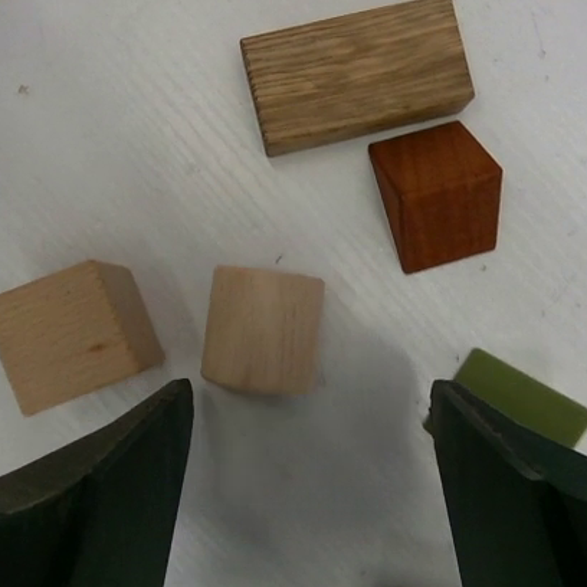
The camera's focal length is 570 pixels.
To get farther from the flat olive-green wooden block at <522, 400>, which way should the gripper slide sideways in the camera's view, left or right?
left
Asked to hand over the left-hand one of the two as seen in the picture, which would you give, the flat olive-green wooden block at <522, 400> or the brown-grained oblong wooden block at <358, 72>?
the brown-grained oblong wooden block
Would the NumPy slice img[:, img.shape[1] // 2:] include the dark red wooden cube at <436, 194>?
yes
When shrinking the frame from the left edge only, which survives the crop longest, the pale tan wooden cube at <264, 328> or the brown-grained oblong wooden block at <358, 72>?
the brown-grained oblong wooden block
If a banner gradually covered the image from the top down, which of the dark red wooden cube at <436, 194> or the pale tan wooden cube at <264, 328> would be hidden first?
the dark red wooden cube
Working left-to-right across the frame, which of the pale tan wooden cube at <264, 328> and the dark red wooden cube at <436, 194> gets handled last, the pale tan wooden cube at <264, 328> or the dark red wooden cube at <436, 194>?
the dark red wooden cube
